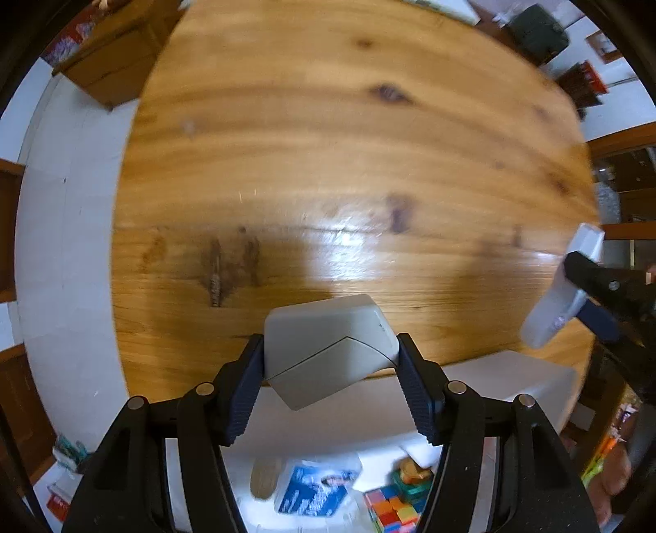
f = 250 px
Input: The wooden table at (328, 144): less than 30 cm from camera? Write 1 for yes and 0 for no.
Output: 1
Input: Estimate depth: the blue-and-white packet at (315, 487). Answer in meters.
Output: Approx. 0.143 m
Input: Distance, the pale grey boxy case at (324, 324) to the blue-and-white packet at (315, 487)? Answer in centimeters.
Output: Approx. 15.0 cm
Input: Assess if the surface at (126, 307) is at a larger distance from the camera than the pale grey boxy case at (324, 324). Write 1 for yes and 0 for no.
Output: 1
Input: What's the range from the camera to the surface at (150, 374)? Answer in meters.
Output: Approx. 0.155 m
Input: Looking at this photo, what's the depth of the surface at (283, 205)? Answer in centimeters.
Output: Approx. 16.5 cm
